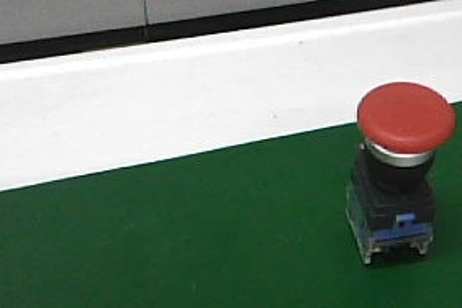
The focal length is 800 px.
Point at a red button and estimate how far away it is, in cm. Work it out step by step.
Location: (402, 117)
Endpoints: (357, 117), (454, 117)
Span in pixels = 454 - 357 = 97 px
Real span ≈ 3.5 cm
Distance from the camera = focal length · real span / span in pixels = 800 · 3.5 / 97 = 28.9 cm
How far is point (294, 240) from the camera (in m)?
0.362
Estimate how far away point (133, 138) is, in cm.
49.9
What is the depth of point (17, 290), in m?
0.343
